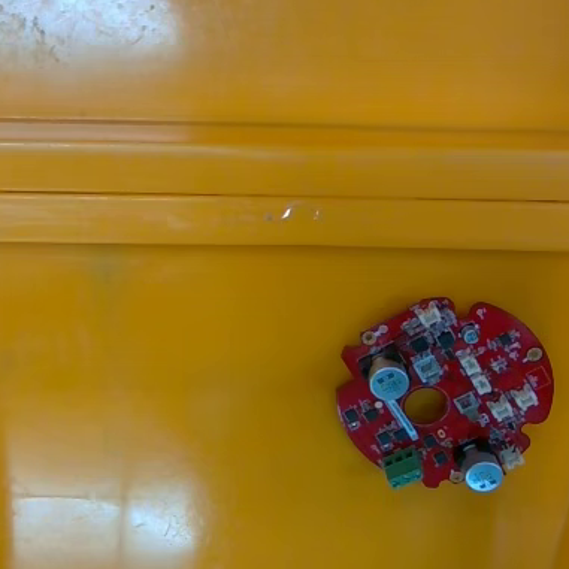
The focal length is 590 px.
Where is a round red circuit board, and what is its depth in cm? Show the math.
Position in the image: (489, 377)
Opposite edges: (339, 413), (550, 366)
Apparent size = √((550 − 339)² + (413 − 366)²) = 216 px
True size ≈ 9.2 cm
Depth = focal length × true size / apparent size = 590 × 9.2 / 216 = 25.1 cm
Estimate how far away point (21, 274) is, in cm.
25.0
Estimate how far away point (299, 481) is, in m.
0.284
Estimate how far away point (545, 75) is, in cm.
22.6
